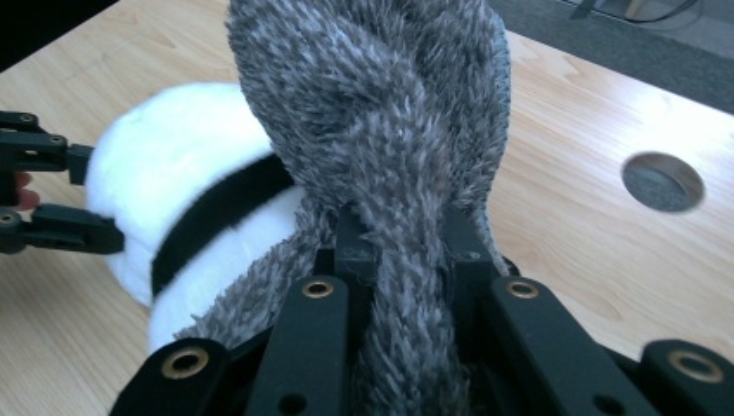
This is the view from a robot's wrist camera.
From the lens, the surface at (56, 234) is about 0.176 metres away.
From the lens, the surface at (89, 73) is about 0.368 metres away.
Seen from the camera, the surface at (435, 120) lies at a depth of 0.086 metres.
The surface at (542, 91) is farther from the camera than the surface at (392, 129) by 0.219 metres.
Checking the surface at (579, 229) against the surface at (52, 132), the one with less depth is the surface at (579, 229).
